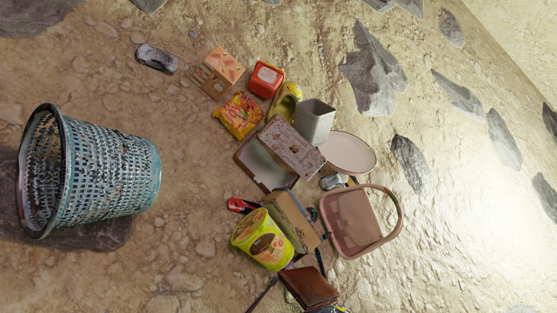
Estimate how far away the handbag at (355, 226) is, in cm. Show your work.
Edge pixels: (327, 230), (398, 199)
Physical size ≈ 20.3 cm
Size in pixels = √((398 − 327)² + (230 − 199)²) = 77 px
Focal length ≈ 400 px
Distance = focal length × physical size ÷ size in pixels = 400 × 20.3 ÷ 77 = 105.5 cm
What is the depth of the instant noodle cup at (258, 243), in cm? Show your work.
Edge pixels: (239, 221), (292, 257)
Physical size ≈ 14.9 cm
Size in pixels = √((292 − 239)² + (257 − 221)²) = 64 px
Distance = focal length × physical size ÷ size in pixels = 400 × 14.9 ÷ 64 = 93.1 cm
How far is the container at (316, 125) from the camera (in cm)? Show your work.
Edge pixels: (319, 100), (306, 139)
Physical size ≈ 12.0 cm
Size in pixels = √((319 − 306)² + (139 − 100)²) = 41 px
Distance = focal length × physical size ÷ size in pixels = 400 × 12.0 ÷ 41 = 117.1 cm
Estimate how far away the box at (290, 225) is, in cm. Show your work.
Edge pixels: (269, 193), (313, 251)
Physical size ≈ 18.0 cm
Size in pixels = √((313 − 269)² + (251 − 193)²) = 73 px
Distance = focal length × physical size ÷ size in pixels = 400 × 18.0 ÷ 73 = 98.6 cm
